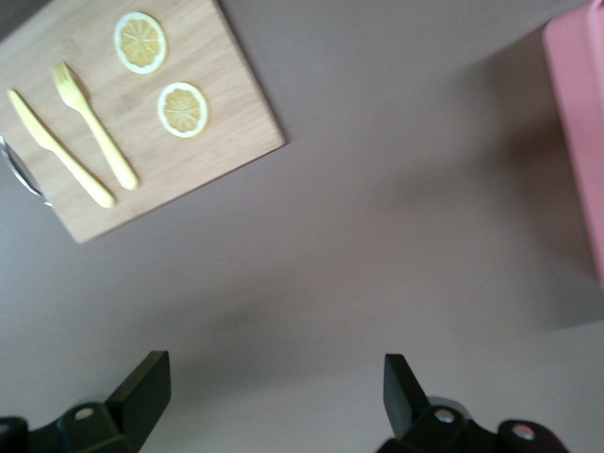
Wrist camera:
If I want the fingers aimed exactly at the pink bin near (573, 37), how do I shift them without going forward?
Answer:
Right 22.0cm, up 19.2cm.
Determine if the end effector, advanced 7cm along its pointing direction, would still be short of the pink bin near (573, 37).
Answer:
Yes.
